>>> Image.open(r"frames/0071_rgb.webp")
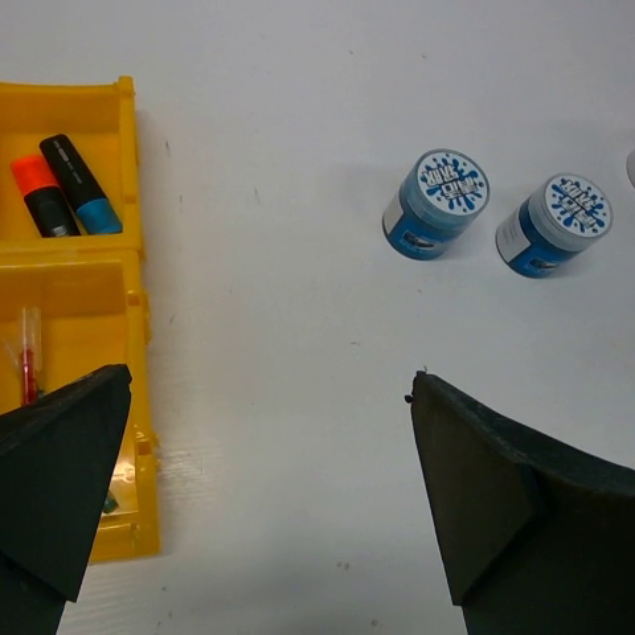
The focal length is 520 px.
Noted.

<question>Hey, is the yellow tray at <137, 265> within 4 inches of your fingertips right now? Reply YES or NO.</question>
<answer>NO</answer>
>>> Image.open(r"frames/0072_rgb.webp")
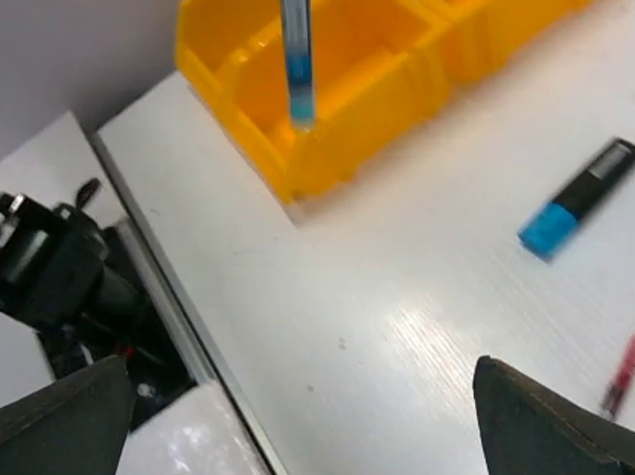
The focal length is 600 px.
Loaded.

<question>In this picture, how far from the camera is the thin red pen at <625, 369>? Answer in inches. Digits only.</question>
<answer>14.5</answer>
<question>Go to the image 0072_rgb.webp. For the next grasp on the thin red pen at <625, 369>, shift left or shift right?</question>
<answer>right</answer>
